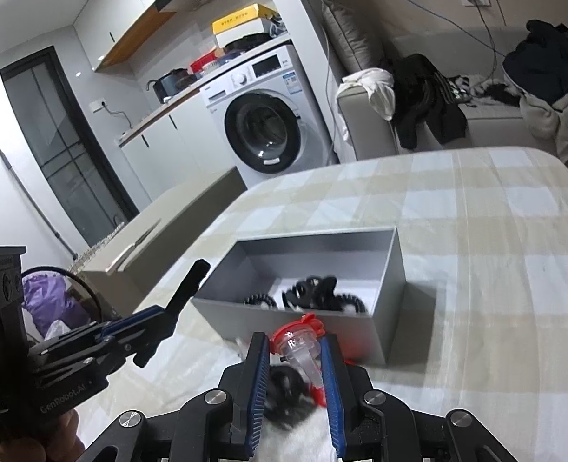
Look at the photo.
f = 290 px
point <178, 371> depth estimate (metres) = 0.273
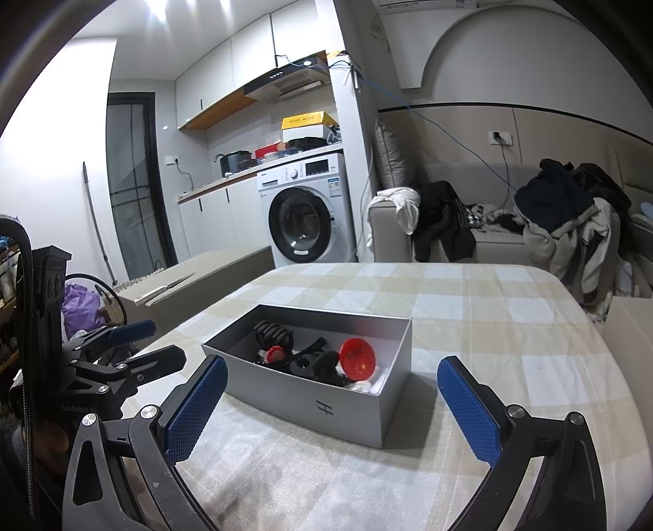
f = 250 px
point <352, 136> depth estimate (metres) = 1.203
